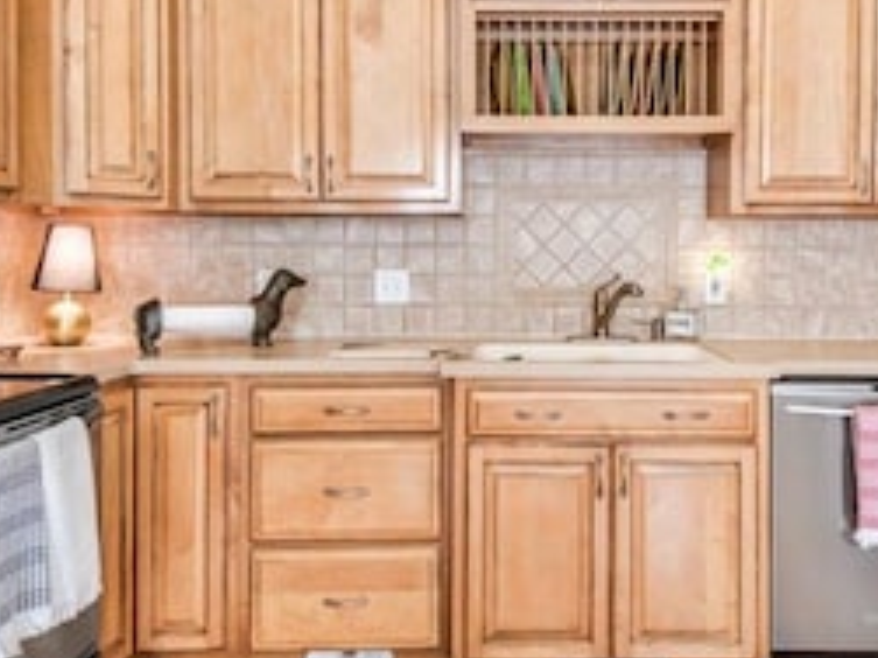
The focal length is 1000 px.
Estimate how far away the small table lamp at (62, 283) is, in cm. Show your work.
Edge pixels: (79, 222), (54, 345)
Actual span: about 38.9 cm
Apparent span = sqrt((79 - 54)^2 + (345 - 222)^2) = 126 px
Depth = focal length * actual span / apparent span = 1000 * 38.9 / 126 = 308.7 cm
